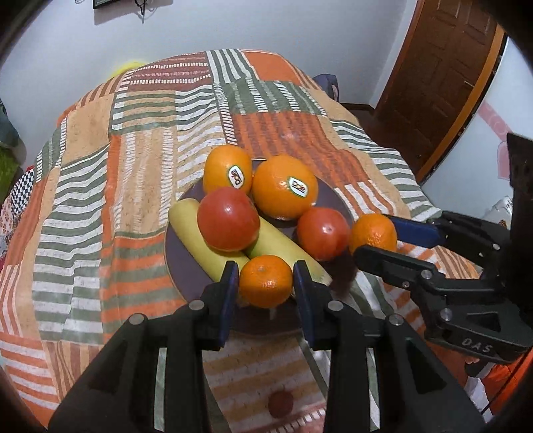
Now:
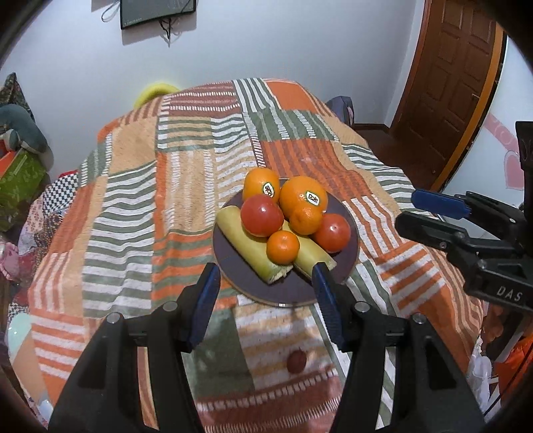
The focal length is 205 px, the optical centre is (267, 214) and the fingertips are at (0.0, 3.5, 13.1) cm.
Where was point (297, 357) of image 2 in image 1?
[281, 398]
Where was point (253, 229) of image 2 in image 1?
[214, 238]
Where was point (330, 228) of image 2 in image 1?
[322, 230]
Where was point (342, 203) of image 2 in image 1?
[335, 190]
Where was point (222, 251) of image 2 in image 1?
[177, 262]
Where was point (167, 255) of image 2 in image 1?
[113, 267]
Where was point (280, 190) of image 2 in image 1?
[253, 175]
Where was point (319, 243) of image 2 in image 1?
[307, 249]
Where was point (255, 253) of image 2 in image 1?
[218, 268]
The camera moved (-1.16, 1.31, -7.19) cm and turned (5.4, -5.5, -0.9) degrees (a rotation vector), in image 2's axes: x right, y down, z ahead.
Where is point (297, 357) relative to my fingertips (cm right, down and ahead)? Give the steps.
Match in image 1: (281, 398)
Lens distortion: too large to triangulate
Estimated depth: about 16.5 cm
Right of the camera: about 3.0 cm
Down from the camera: about 14.1 cm
Offset = (right, down, depth) - fingertips = (3.0, 14.1, 16.5) - (0.0, 3.5, 13.1) = (3.0, 10.6, 3.4) cm
If I closed now, would that point be between the fingertips? no
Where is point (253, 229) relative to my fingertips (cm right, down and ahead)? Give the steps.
Match in image 1: (214, 238)
Lens distortion: small
Without the rotation = (214, 238) rotated by (-5.4, 5.5, 0.9) degrees = (233, 257)
Parallax in y = 257 - 229 = 28 px
Pixels from centre = 257 - 214 = 43 px
Depth = (focal length * move down - pixels from centre * move ahead) / parallax = (205 * 1.31 - 43 * (-7.19)) / 28 = (268.55 - (-309.17)) / 28 = 577.72 / 28 = 20.6 cm
Right of the camera = (x - centre x) * depth / focal length = (253 - 267) * 20.6 / 205 = -1.4 cm
Down from the camera = (y - centre y) * depth / focal length = (229 - 214) * 20.6 / 205 = 1.5 cm
Offset = (right, down, depth) - fingertips = (-1.4, 1.5, 20.6) - (0.0, 3.5, 13.1) = (-1.4, -2.0, 7.5) cm
If I closed now, would that point be between the fingertips? no
